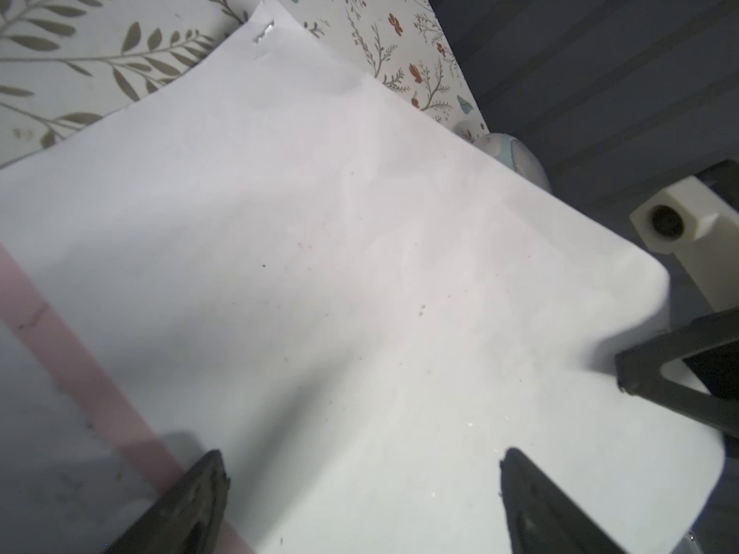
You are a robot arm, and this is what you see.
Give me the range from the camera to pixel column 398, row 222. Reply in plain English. In this image, the depth of pixel column 398, row 222 is roughly 16.2 cm.
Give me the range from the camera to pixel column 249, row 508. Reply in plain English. In this image, the depth of pixel column 249, row 508 is roughly 9.9 cm.
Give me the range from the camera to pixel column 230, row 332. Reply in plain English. In this image, the depth of pixel column 230, row 332 is roughly 11.0 cm.
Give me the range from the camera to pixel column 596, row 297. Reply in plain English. In this image, the depth of pixel column 596, row 297 is roughly 17.2 cm.
